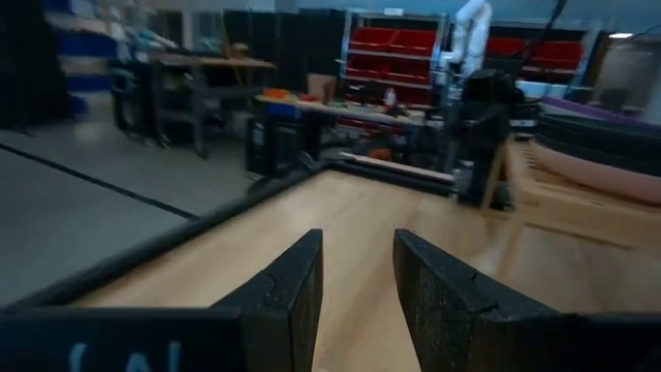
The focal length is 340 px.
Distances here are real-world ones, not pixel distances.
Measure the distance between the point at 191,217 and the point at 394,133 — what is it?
1787 millimetres

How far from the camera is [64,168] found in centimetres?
299.3

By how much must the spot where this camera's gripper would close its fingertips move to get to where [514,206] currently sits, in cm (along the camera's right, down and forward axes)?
(15.2, -0.4, 18.8)

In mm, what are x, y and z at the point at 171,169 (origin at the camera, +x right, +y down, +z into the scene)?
(-1551, -187, 3212)

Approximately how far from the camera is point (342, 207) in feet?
2.126

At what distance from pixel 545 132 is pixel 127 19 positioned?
5172 mm

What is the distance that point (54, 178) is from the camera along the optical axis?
2750 mm

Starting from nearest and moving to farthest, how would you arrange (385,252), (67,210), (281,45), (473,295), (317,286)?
(473,295), (317,286), (385,252), (67,210), (281,45)

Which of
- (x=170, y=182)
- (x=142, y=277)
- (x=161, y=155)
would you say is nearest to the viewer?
(x=142, y=277)

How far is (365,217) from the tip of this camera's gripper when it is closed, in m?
0.505

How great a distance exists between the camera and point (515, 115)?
527 millimetres

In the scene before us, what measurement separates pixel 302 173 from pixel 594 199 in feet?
1.888

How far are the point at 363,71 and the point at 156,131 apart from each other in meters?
2.429

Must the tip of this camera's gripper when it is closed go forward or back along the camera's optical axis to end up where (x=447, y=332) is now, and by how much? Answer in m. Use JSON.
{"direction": "back", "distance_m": 0.040}

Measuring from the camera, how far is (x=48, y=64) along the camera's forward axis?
3897 mm

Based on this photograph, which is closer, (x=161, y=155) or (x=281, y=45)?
(x=161, y=155)

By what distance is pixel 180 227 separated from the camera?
1.579ft

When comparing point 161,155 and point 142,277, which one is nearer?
point 142,277

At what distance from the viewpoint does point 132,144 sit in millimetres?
3837

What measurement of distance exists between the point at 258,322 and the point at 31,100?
5196 millimetres

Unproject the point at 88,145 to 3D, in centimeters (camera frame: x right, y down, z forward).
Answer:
(-270.5, -48.9, 366.3)

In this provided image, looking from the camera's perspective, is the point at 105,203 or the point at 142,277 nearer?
the point at 142,277

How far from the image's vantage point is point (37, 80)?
381.6 cm

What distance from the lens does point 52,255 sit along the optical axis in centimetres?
179.6

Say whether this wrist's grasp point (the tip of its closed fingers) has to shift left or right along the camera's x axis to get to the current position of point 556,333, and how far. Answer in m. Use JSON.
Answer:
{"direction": "right", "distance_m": 0.018}

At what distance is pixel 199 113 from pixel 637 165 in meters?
3.750

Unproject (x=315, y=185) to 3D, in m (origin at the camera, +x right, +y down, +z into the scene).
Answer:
(-0.039, -0.009, 0.748)
